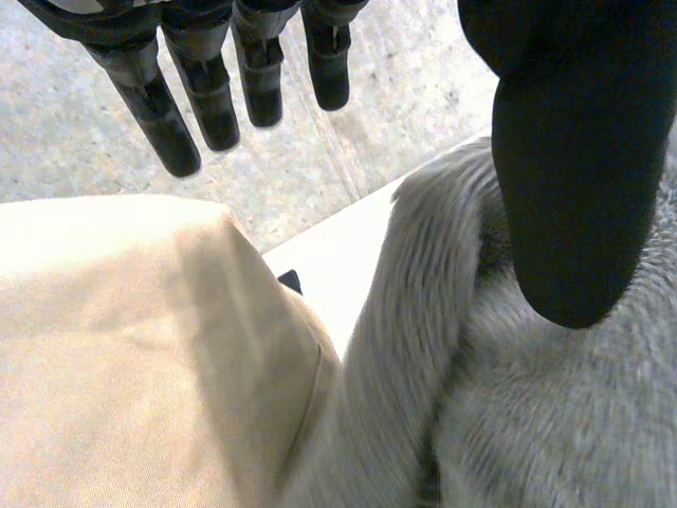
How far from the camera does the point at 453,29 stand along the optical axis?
2.065ft

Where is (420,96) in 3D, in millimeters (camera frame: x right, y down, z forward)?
(123, -245, 631)

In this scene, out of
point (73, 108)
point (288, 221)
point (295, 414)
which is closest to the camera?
point (295, 414)

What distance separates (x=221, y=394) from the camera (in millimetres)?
169

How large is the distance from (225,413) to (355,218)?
39.4 centimetres

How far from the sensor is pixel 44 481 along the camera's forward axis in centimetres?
13.9

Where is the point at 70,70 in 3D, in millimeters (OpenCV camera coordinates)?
(-306, -213, 468)

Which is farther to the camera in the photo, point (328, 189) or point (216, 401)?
point (328, 189)

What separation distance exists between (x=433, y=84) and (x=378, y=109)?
0.335 ft

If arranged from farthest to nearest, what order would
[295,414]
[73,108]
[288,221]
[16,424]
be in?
[288,221] → [73,108] → [295,414] → [16,424]

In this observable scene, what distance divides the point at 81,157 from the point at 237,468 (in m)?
0.47

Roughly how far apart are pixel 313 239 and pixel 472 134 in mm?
337

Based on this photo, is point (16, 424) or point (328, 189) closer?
point (16, 424)

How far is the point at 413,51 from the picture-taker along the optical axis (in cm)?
61.3

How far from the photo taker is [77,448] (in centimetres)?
14.5

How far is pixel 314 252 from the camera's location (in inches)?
19.25

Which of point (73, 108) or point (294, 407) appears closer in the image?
point (294, 407)

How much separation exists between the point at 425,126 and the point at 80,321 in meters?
0.58

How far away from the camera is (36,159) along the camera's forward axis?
472mm

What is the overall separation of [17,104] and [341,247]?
39.3 centimetres

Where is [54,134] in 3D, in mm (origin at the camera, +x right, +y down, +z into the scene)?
(-328, -141, 474)

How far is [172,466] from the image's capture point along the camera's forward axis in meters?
0.15

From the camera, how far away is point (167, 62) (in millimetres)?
503
